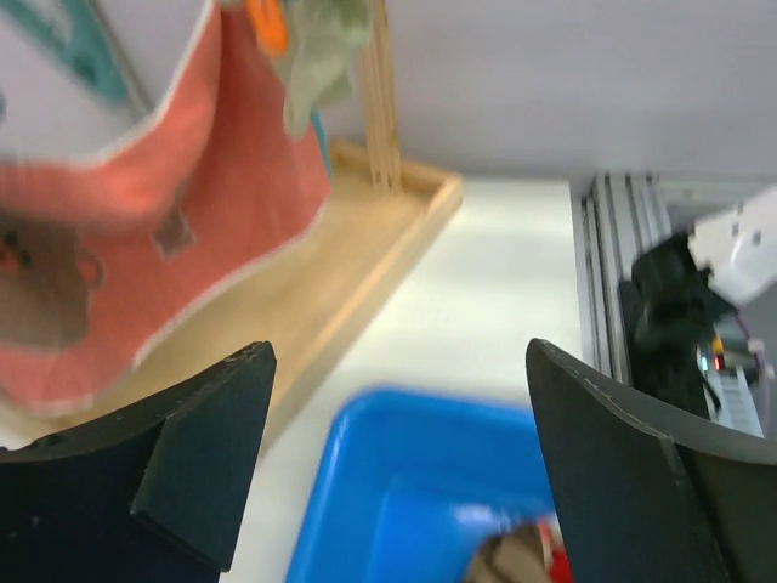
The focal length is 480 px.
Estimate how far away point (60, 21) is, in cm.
63.6
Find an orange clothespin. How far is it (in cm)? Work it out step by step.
Position in the image: (273, 45)
Opposite edges: (253, 30), (286, 24)
Apparent size = sqrt((286 - 253)**2 + (30 - 24)**2) = 34 px
Real size ~ 2.7 cm
Depth = focal length * real size / apparent size = 480 * 2.7 / 34 = 38.1 cm
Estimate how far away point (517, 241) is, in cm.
65.3
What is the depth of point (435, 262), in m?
0.64
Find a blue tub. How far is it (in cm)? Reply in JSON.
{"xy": [425, 474], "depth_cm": 44.2}
